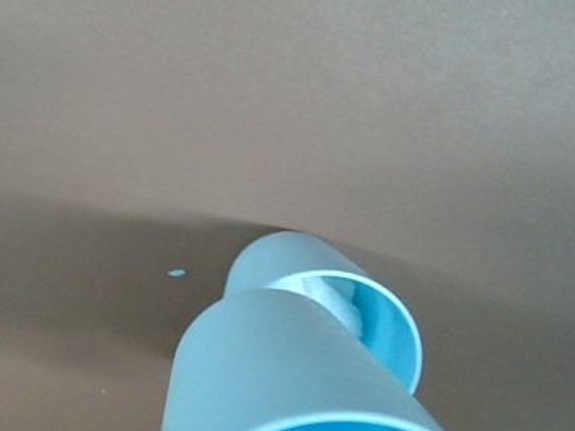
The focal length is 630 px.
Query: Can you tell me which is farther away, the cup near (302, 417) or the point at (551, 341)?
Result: the point at (551, 341)
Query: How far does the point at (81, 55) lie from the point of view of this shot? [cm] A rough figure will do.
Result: 26 cm
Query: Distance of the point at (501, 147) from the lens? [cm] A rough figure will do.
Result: 30 cm
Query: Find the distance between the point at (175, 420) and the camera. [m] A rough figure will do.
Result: 0.14 m
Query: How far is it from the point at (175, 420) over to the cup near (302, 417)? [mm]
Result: 39 mm
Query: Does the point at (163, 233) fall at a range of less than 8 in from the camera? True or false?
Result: false
